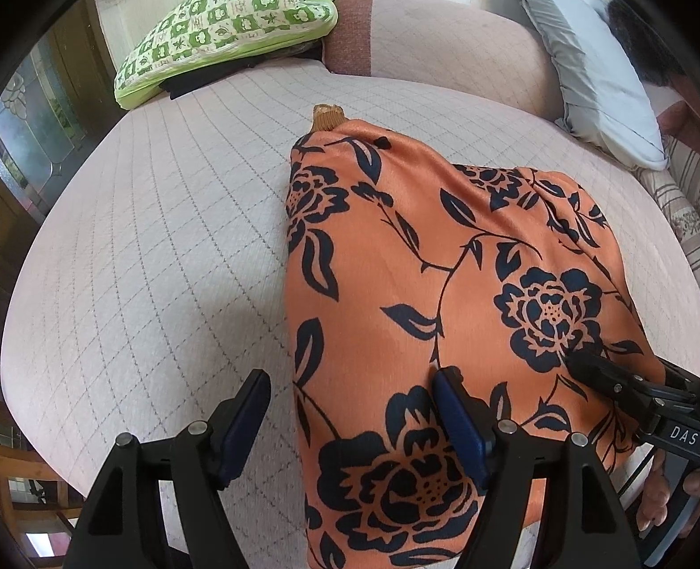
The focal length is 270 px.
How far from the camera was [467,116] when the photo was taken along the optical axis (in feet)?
1.115

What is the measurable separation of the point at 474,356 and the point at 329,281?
2.98 inches

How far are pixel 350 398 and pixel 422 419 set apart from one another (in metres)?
0.029

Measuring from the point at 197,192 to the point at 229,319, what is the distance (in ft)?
0.505

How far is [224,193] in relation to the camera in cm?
23.7

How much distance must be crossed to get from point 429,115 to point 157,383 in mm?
436

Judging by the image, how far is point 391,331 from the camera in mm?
102

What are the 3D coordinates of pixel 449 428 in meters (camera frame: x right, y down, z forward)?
(0.035, 0.050, 0.081)

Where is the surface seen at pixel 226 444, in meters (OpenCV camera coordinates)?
(-0.037, 0.047, 0.065)

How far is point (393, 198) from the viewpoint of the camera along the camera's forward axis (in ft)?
0.488

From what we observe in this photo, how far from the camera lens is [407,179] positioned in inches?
6.24

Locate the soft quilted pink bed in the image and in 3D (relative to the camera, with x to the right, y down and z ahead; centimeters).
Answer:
[173,263], at (-14.8, -2.0, 19.5)

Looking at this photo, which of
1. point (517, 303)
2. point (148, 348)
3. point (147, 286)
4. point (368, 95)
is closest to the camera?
point (517, 303)

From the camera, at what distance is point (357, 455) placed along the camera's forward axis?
8.0 centimetres

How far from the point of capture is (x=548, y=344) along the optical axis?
12.4 cm

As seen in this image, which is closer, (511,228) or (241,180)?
(511,228)

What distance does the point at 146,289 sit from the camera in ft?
0.597

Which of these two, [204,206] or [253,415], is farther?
[204,206]
